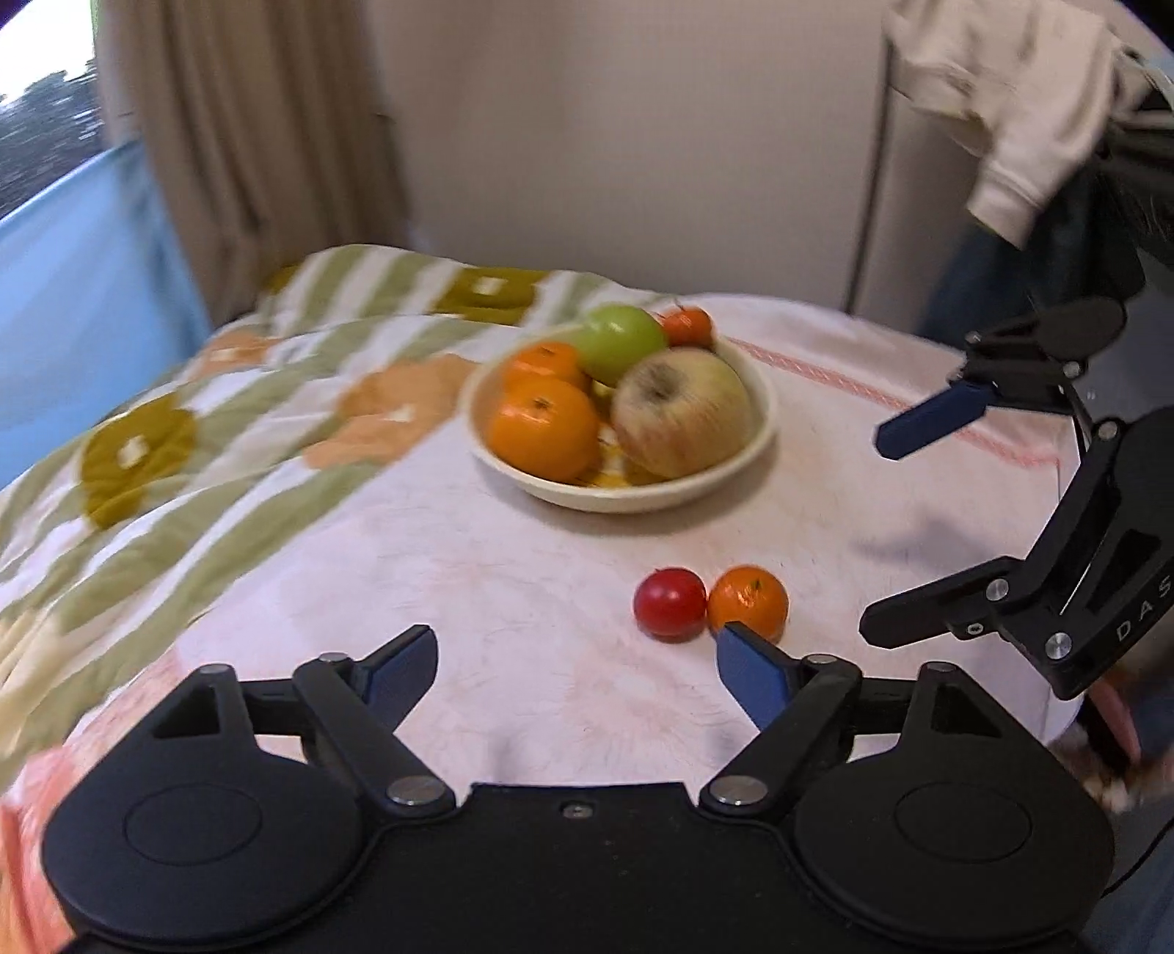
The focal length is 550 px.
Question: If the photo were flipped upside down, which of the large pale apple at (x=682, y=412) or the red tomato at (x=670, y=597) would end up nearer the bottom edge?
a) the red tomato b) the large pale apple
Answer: b

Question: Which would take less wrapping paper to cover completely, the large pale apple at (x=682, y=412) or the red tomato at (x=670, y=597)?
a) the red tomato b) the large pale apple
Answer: a

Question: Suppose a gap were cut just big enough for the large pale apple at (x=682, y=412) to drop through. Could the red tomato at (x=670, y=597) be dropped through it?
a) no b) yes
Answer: b

